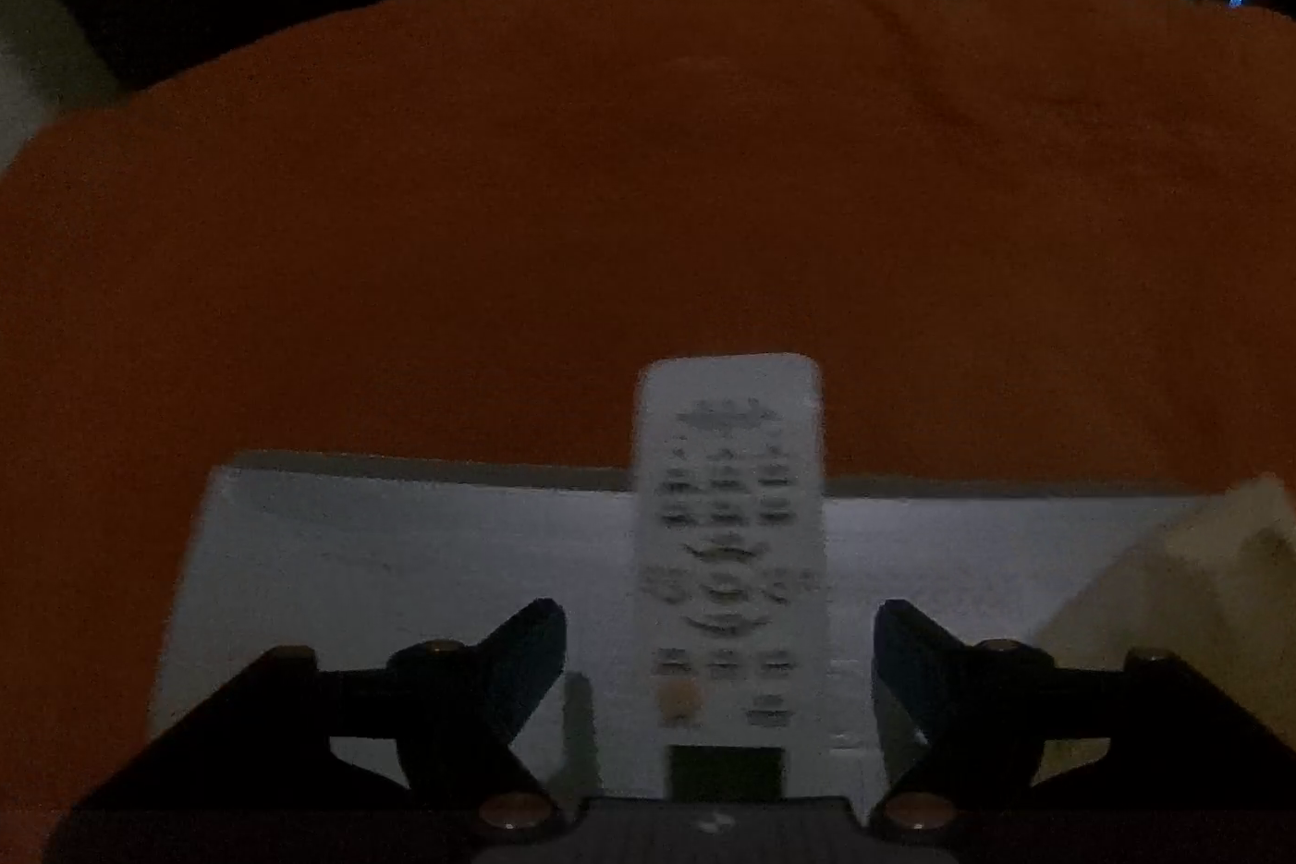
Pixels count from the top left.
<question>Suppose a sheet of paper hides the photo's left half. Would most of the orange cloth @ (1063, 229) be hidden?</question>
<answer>no</answer>
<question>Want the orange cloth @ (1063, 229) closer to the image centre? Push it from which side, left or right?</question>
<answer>right</answer>
